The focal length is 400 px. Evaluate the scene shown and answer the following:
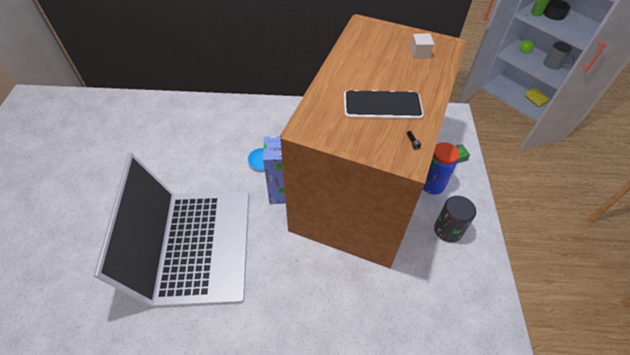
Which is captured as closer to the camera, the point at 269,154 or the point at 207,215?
the point at 269,154

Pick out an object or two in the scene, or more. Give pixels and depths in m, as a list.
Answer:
- laptop (174, 243): 0.990 m
- jar (441, 168): 1.003 m
- can (455, 218): 0.931 m
- bolt (414, 141): 0.723 m

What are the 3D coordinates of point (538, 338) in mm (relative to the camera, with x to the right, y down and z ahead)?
(841, 605, 1515)

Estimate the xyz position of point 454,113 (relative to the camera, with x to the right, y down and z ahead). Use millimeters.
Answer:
(446, -205, 1288)

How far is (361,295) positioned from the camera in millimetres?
930

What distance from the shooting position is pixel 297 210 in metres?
0.927

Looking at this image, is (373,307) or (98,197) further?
(98,197)

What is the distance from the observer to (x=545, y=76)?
2034 millimetres

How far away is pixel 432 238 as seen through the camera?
1.021 m

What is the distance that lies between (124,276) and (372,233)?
0.525m

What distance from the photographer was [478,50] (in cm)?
192.5

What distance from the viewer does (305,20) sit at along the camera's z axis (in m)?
1.447

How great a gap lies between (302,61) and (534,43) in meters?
1.407

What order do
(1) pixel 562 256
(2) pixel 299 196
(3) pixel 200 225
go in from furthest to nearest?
(1) pixel 562 256, (3) pixel 200 225, (2) pixel 299 196

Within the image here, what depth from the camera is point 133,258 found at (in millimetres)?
864

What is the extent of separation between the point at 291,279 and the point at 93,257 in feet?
1.593

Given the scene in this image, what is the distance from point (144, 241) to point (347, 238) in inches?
18.20

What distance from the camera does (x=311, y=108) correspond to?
789 mm
